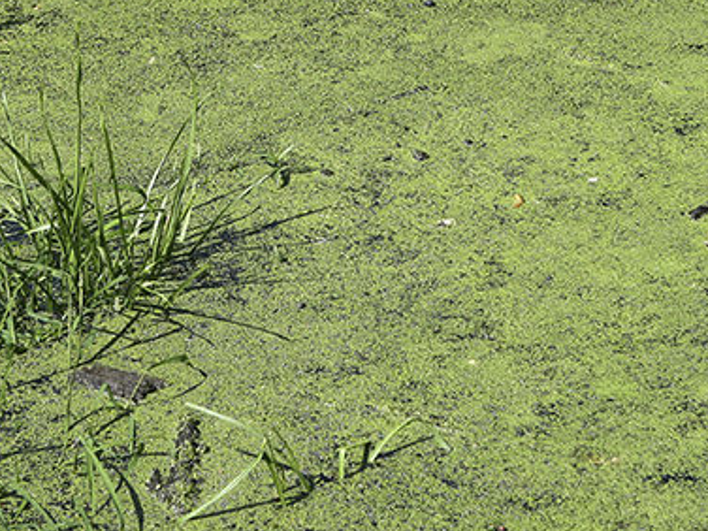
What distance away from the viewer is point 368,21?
310 cm

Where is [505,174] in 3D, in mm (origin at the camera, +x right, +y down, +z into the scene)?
(211, -128, 2665)

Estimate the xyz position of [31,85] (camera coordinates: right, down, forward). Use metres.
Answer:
(-0.50, -0.28, 2.93)

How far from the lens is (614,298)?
7.85 feet

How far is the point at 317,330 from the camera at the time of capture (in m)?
2.36

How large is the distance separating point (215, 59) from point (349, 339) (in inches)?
31.6

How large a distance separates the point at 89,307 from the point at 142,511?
404mm

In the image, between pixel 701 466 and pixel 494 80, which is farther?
pixel 494 80

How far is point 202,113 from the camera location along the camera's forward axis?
2.84 m

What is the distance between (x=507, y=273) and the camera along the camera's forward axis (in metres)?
2.45

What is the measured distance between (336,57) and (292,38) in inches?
3.8

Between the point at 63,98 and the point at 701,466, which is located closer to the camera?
the point at 701,466

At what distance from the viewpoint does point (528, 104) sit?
2840 millimetres

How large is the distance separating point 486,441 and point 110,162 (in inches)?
24.6

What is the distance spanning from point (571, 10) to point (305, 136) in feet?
1.92

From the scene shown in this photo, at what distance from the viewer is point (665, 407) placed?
220 centimetres

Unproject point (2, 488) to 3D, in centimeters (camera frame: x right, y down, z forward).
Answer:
(-39, 25, 211)

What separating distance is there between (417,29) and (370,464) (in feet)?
3.69

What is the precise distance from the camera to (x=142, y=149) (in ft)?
9.04

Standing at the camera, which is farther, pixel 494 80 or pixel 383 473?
pixel 494 80

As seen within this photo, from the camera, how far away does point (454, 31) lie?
306cm
